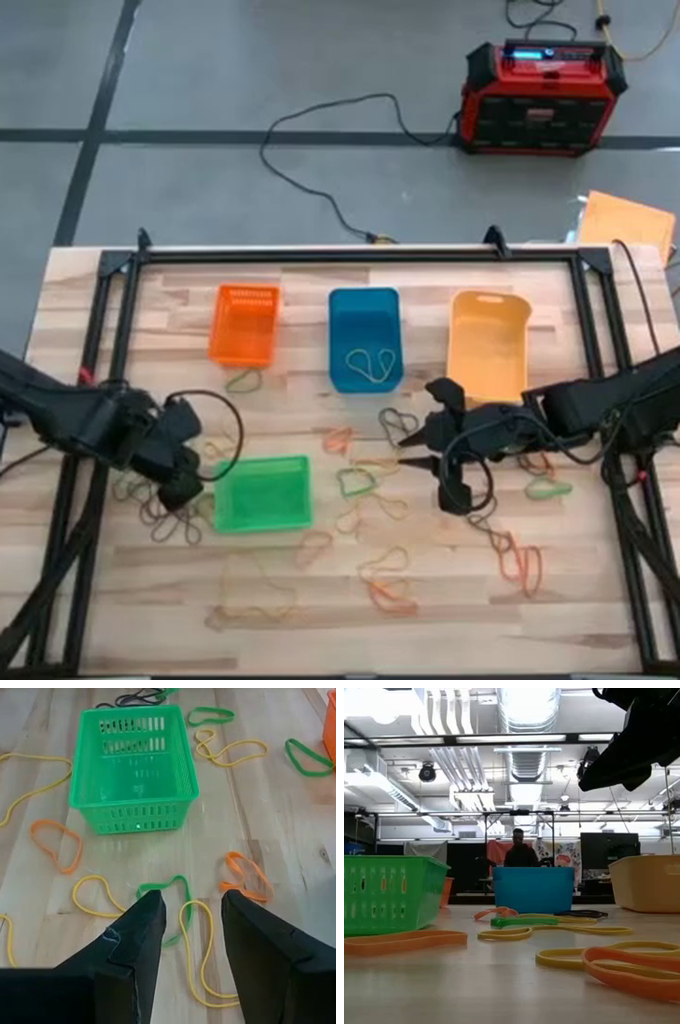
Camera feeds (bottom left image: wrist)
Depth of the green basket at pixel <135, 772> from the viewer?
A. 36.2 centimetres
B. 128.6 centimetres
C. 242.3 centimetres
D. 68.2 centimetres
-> A
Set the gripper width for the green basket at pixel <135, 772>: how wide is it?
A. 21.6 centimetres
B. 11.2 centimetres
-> B
